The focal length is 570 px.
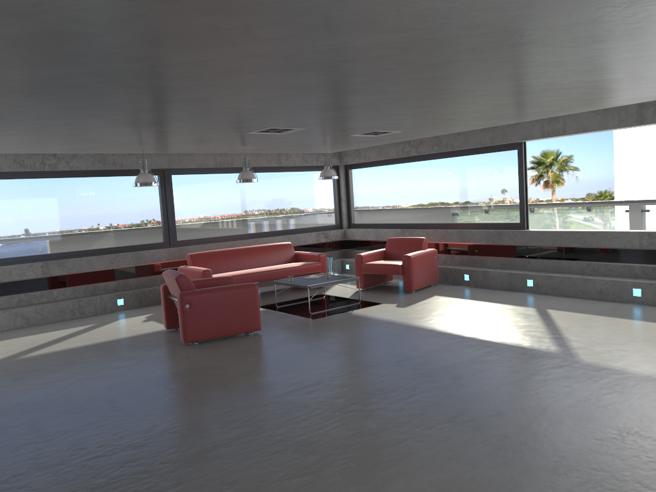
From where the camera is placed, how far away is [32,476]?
3.78 metres

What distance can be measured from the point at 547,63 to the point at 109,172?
26.2 feet

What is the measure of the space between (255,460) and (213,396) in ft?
4.68

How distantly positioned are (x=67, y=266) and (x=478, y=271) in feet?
23.1

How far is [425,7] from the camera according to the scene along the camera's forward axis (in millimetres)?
2835

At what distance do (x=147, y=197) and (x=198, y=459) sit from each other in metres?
7.50

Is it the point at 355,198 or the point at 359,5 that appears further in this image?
the point at 355,198

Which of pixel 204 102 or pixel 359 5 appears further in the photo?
pixel 204 102

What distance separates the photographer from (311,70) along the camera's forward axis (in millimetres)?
4062

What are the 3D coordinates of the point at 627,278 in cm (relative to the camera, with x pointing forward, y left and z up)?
(813, -429, -47)

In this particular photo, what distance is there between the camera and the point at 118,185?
10.2 m

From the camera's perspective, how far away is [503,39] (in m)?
3.55

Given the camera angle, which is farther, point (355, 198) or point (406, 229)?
point (355, 198)

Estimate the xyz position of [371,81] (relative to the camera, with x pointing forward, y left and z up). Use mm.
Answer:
(4610, -351, 1333)

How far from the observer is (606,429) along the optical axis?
3952 millimetres

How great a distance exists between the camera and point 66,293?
31.5ft

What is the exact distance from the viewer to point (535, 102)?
6.39m

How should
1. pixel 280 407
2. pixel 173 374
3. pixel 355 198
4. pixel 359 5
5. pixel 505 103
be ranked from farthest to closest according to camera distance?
1. pixel 355 198
2. pixel 505 103
3. pixel 173 374
4. pixel 280 407
5. pixel 359 5

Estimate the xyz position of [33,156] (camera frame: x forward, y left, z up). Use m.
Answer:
(9.24, 4.79, 1.45)

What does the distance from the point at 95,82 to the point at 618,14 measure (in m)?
3.39

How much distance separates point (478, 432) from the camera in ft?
13.2

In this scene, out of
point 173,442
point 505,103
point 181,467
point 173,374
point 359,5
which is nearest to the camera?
point 359,5

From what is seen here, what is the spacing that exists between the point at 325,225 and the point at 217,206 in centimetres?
275
